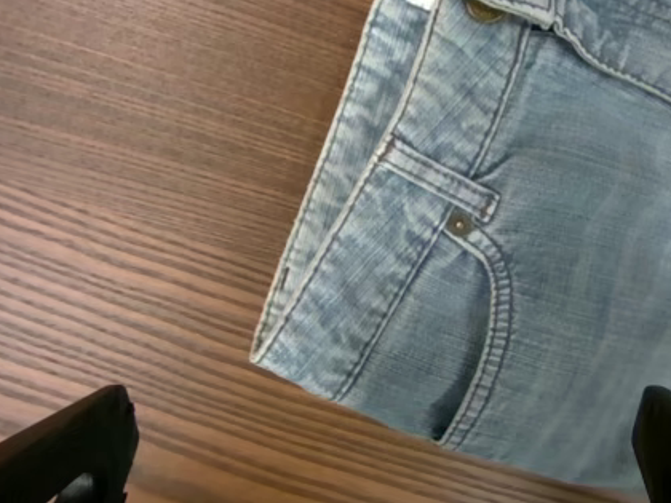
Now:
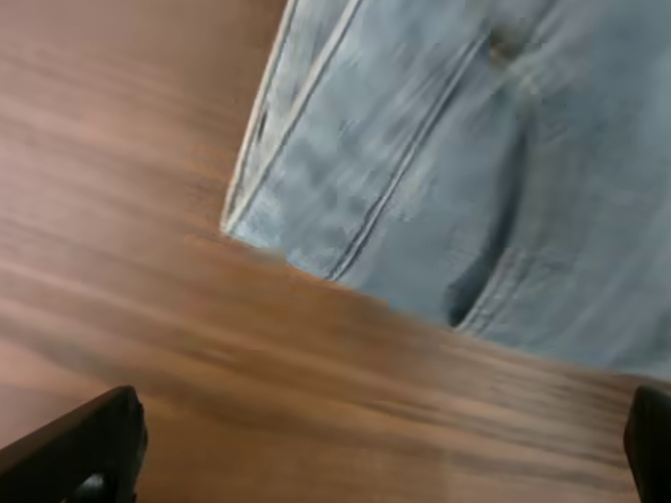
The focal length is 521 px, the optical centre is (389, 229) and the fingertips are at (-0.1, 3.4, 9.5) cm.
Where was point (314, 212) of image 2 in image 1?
[323, 347]
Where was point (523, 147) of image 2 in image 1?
[484, 293]
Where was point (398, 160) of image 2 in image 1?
[387, 306]
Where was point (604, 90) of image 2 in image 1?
[543, 251]
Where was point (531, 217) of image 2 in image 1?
[494, 348]
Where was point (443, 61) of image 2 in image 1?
[420, 233]
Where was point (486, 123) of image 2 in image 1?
[455, 275]
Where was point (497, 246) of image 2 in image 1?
[469, 371]
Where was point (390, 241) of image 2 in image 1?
[382, 369]
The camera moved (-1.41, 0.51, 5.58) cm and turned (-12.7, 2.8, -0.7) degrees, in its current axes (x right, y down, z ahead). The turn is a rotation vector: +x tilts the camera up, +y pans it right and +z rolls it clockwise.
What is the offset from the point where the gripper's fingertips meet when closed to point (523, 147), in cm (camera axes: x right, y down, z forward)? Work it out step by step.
Match in image 1: (484, 293)
Lens distortion: small
With the camera's turn undone = (484, 293) rotated by (12.7, -2.8, 0.7) degrees = (458, 178)
Parallax in x = 458 - 523 = -65 px
Pixels from centre = 458 - 389 = 69 px
Depth = (focal length × move right - pixels from centre × move ahead) / parallax = (521 × (-1.41) - 69 × 5.58) / (-65) = (-734.61 - 385.02) / (-65) = -1119.63 / (-65) = 17.2 cm
Right of the camera = (x - centre x) × depth / focal length = (523 - 389) × 17.2 / 521 = 4.4 cm
Down from the camera = (y - centre y) × depth / focal length = (147 - 229) × 17.2 / 521 = -2.7 cm
From the fingertips = (right, down, depth) - fingertips = (4.4, -2.7, 17.2) - (-0.1, 3.4, 9.5) = (4.5, -6.1, 7.7) cm
If I closed now, would that point be between the fingertips? no
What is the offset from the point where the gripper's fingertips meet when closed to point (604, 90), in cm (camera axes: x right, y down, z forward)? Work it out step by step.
Match in image 1: (543, 251)
Lens distortion: small
With the camera's turn undone = (543, 251) rotated by (12.7, -2.8, 0.7) degrees = (518, 137)
Parallax in x = 518 - 604 = -86 px
Pixels from centre = 518 - 389 = 129 px
Depth = (focal length × move right - pixels from centre × move ahead) / parallax = (521 × (-1.41) - 129 × 5.58) / (-86) = (-734.61 - 719.82) / (-86) = -1454.43 / (-86) = 16.9 cm
Right of the camera = (x - centre x) × depth / focal length = (604 - 389) × 16.9 / 521 = 7.0 cm
Down from the camera = (y - centre y) × depth / focal length = (90 - 229) × 16.9 / 521 = -4.5 cm
From the fingertips = (right, down, depth) - fingertips = (7.0, -4.5, 16.9) - (-0.1, 3.4, 9.5) = (7.1, -7.9, 7.4) cm
If I closed now, would that point be between the fingertips? no
